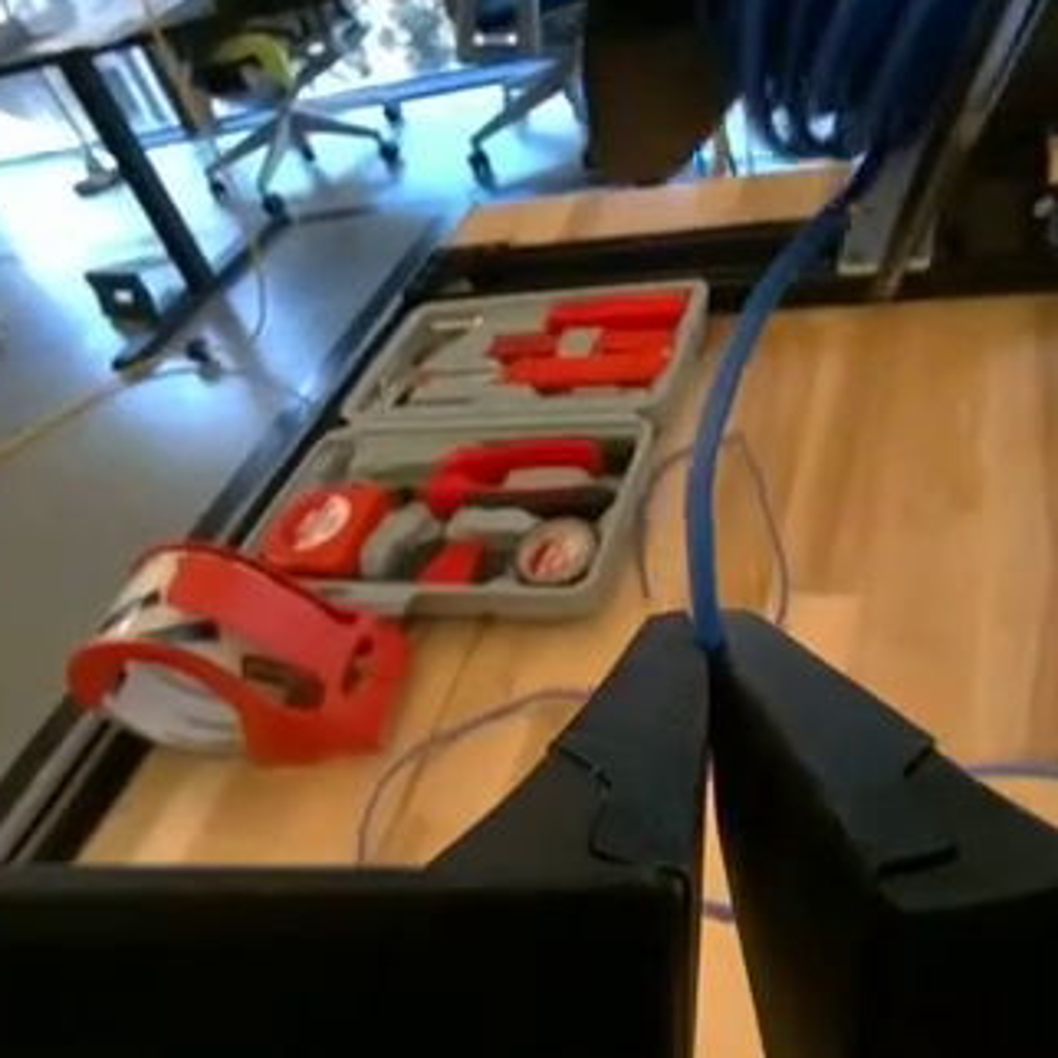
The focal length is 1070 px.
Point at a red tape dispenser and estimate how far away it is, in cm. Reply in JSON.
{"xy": [228, 662], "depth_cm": 42.8}
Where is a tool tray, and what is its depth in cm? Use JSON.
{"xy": [372, 458], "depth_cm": 58.6}
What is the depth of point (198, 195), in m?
3.429
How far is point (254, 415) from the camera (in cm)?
241.2
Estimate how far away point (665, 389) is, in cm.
56.0
